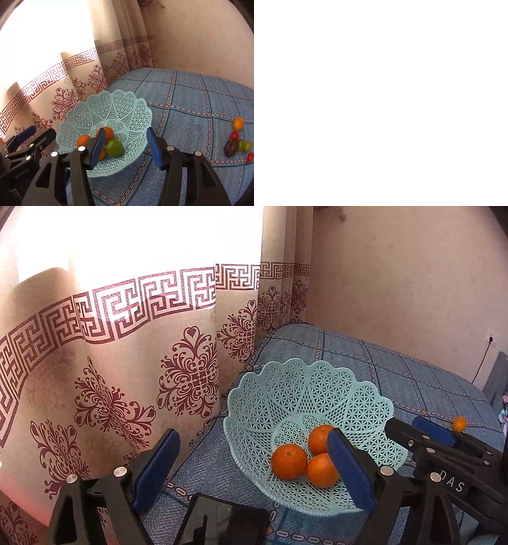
> distance camera the surface at (x=91, y=173)
In meters, please. Tell me briefly.
The surface at (x=91, y=173) sits about 0.121 m away.
> Let me know the depth of the bed near (x=190, y=126). In meters, please. Tell me briefly.
Around 0.186 m.
> Give the depth of the basket near (x=135, y=114) relative to the camera. In meters, please. Tell me briefly.
Around 0.225 m.
> Does the green fruit near (x=114, y=147) sit beyond the 0.07 m mark from the camera?
Yes.
> Which object has the greater depth, the surface at (x=65, y=35) or the surface at (x=103, y=157)? Tell me briefly.
The surface at (x=65, y=35) is deeper.
> Is the surface at (x=205, y=72) nearer than 0.4 m to the camera or not?
No.
